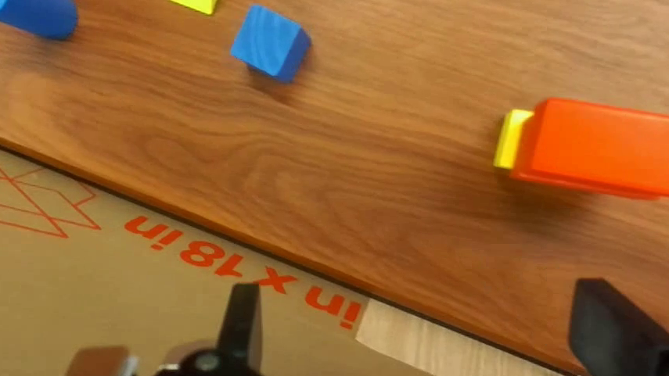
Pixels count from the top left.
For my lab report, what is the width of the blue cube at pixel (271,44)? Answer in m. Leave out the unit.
0.036
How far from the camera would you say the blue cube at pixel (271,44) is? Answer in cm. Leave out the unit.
30.2
